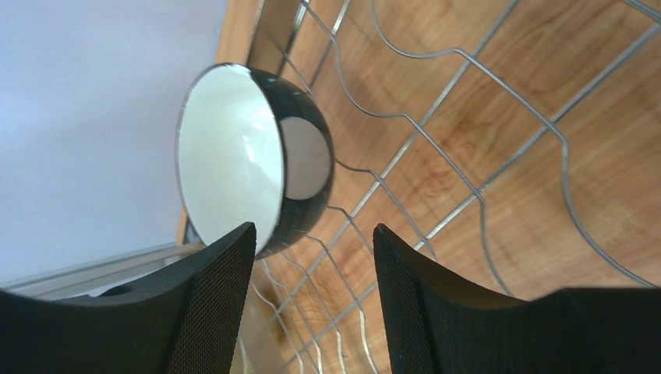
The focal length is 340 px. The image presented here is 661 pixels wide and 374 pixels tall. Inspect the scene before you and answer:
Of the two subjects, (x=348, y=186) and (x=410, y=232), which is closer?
(x=410, y=232)

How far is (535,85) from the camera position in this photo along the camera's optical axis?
16.0 centimetres

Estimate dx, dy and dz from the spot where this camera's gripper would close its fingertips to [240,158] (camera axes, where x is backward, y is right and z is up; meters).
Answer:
(-0.073, -0.052, 0.037)

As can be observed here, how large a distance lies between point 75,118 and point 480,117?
0.49m

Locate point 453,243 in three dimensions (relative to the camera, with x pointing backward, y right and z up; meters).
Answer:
(-0.209, 0.078, -0.037)

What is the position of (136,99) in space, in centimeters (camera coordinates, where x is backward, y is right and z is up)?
(-46.0, -26.5, 11.8)

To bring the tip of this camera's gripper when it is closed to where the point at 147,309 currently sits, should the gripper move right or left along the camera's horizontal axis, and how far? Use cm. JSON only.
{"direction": "left", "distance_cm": 2.7}

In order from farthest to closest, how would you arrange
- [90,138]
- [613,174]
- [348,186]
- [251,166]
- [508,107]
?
[90,138] > [348,186] > [251,166] > [508,107] > [613,174]

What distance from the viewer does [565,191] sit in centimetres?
15.6

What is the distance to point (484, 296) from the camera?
69mm

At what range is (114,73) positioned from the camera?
41.7 cm

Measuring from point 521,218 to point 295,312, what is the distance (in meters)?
0.28

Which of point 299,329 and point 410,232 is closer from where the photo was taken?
point 410,232

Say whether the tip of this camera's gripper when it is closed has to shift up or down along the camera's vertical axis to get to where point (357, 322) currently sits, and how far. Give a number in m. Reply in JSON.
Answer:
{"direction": "down", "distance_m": 0.102}

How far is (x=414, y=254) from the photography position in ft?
0.34

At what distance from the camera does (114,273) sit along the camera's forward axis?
0.76m

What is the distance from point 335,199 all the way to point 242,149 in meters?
0.10

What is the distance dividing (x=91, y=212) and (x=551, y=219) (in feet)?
2.27

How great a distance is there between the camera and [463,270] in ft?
0.68

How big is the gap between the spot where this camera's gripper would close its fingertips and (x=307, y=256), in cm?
20.6

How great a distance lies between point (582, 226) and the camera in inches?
6.03

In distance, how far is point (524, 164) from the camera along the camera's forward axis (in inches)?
6.66

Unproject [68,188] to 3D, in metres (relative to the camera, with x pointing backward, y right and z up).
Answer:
(-0.525, -0.409, -0.005)

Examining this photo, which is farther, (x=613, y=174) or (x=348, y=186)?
(x=348, y=186)

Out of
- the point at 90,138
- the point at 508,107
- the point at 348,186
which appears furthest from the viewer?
the point at 90,138

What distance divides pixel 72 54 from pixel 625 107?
19.19 inches

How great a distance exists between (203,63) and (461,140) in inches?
15.64
